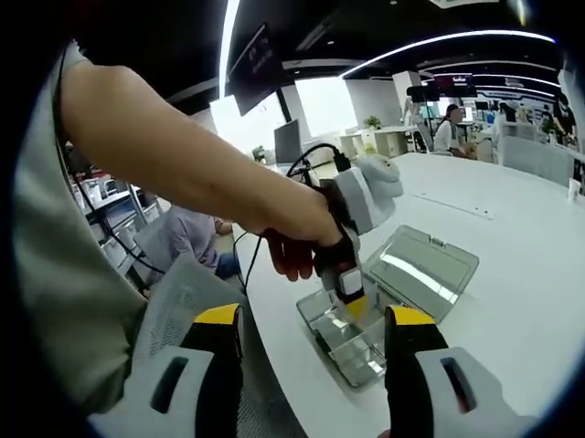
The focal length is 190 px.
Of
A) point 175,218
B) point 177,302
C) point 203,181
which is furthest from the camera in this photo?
point 175,218

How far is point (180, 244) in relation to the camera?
0.872 meters

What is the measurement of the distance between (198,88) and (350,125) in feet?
12.472

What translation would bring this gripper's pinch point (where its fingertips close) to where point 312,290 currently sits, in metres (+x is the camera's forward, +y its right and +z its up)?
(0.224, -0.004, -0.074)

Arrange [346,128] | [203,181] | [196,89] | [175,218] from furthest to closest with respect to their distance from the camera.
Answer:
[346,128], [196,89], [175,218], [203,181]

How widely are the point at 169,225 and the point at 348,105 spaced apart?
5.094 m

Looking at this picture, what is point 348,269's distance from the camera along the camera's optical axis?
18.8 cm

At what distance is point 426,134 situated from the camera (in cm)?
163.0

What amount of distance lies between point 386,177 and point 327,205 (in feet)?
0.210

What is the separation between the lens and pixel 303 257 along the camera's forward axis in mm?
206

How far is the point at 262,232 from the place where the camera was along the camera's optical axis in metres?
0.177

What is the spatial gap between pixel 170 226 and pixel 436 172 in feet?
4.465

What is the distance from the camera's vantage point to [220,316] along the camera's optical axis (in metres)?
0.091

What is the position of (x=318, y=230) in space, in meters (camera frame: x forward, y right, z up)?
(0.169, 0.009, -0.007)

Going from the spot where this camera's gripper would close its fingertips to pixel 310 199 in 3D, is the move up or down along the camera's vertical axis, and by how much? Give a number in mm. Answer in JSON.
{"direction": "up", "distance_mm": 76}

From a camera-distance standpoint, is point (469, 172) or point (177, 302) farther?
point (469, 172)

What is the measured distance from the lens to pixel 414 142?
3.177 meters

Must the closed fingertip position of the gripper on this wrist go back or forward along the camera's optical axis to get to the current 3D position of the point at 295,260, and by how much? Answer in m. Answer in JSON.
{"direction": "forward", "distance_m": 0.077}

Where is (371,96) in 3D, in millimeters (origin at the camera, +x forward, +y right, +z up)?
(4442, 1814, 3634)

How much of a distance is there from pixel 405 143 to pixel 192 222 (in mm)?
4179

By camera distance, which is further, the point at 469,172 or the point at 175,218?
the point at 175,218

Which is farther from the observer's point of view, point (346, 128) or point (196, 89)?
point (346, 128)

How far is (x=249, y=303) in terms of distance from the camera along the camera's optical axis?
14.41 inches

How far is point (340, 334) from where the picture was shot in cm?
24.9

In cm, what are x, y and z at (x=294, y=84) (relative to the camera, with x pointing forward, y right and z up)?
(381.4, -32.9, 338.7)

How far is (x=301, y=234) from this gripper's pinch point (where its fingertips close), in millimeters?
62

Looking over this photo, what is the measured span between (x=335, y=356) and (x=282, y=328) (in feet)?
0.416
